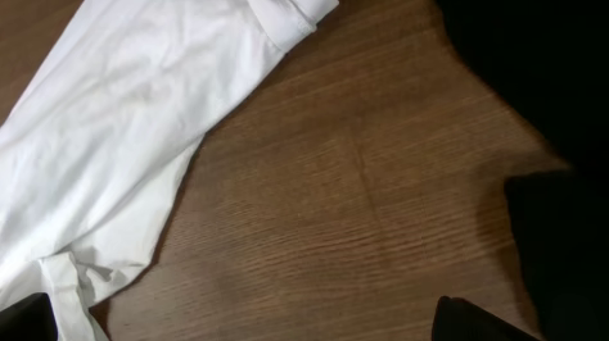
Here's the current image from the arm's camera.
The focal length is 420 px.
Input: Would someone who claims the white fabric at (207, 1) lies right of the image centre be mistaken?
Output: yes
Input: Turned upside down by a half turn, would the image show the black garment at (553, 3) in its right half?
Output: no
